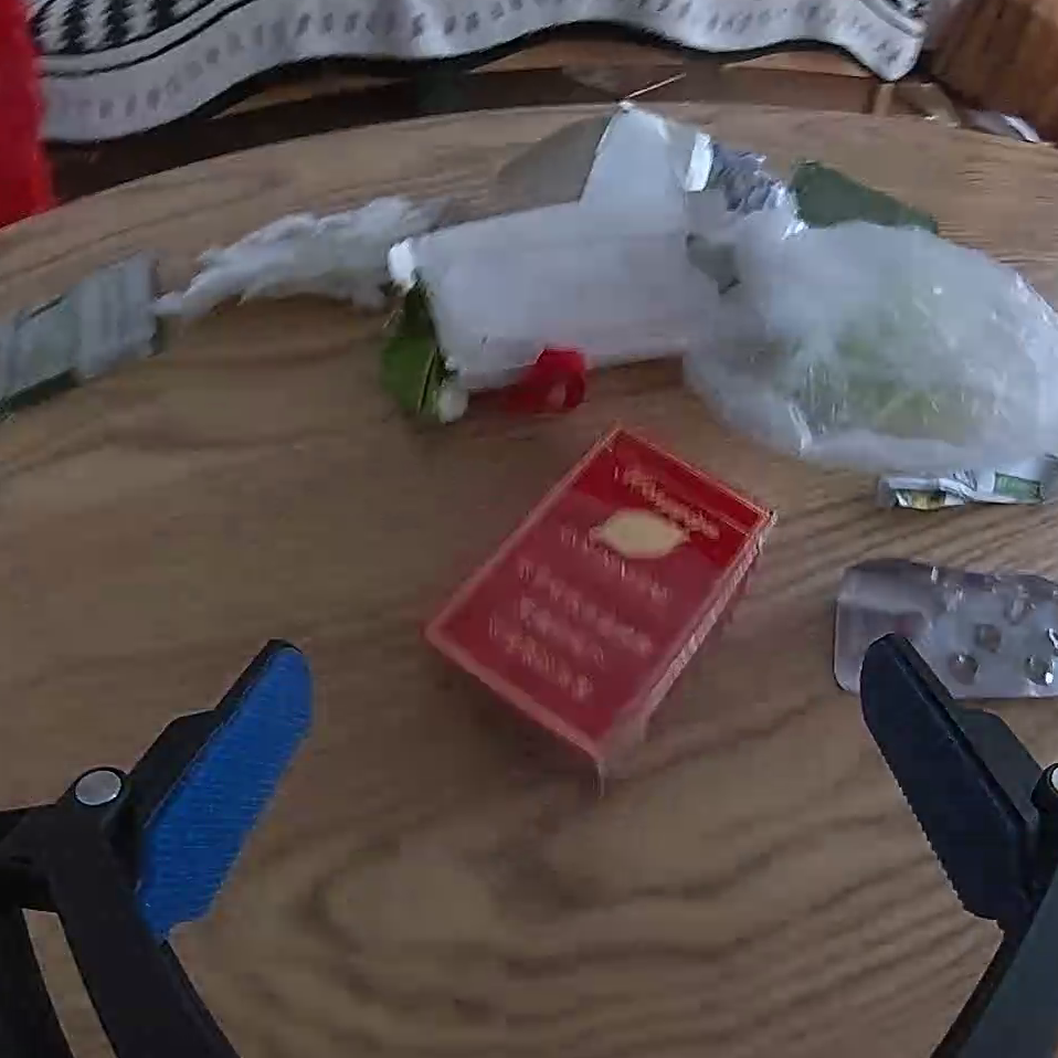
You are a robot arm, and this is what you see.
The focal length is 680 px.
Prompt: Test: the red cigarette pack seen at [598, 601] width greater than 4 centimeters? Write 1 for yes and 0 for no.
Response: 1

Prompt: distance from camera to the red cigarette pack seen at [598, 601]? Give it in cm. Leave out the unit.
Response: 16

